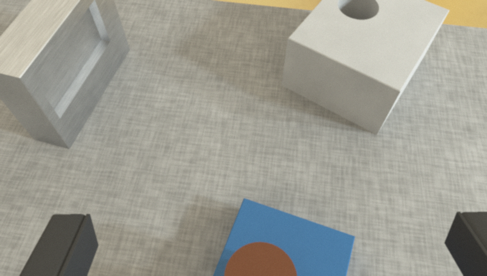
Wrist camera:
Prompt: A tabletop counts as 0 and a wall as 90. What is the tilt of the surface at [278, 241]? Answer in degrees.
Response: Approx. 0 degrees.

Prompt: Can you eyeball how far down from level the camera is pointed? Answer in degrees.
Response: Approx. 58 degrees.

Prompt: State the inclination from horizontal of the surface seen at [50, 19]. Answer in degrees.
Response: Approx. 0 degrees.

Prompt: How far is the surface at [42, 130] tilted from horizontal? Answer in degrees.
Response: Approx. 90 degrees.

